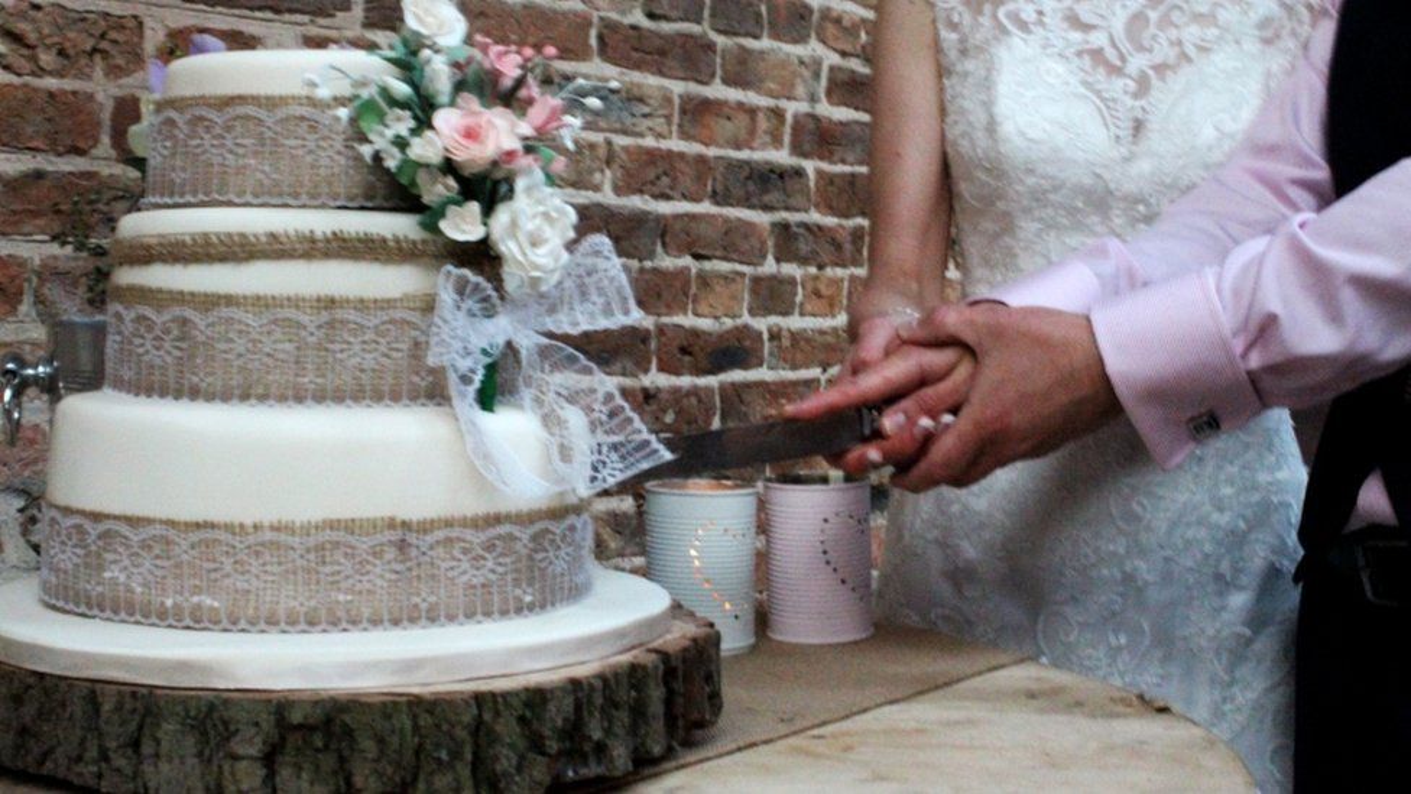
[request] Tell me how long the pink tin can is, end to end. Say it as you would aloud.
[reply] Twelve centimetres
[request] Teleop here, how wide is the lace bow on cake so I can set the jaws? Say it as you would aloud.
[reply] Thirteen centimetres
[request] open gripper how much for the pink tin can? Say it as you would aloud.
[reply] Eight centimetres
